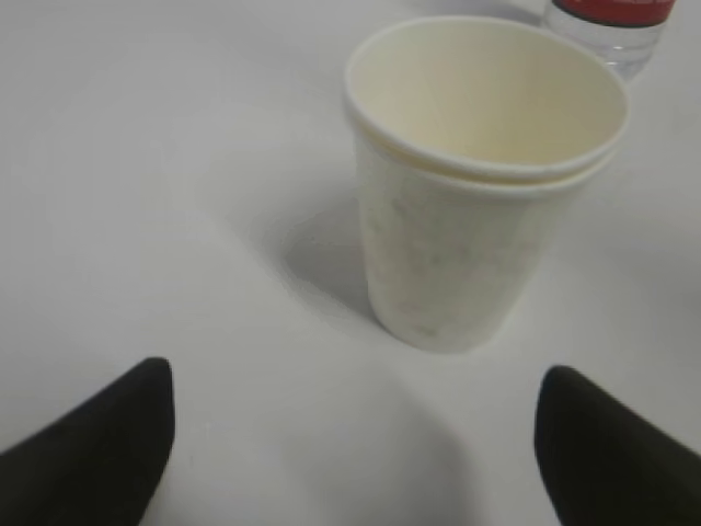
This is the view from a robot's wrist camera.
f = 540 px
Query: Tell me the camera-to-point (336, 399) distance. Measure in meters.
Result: 0.165 m
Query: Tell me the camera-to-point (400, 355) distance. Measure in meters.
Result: 0.179 m
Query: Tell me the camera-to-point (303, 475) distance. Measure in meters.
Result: 0.147 m
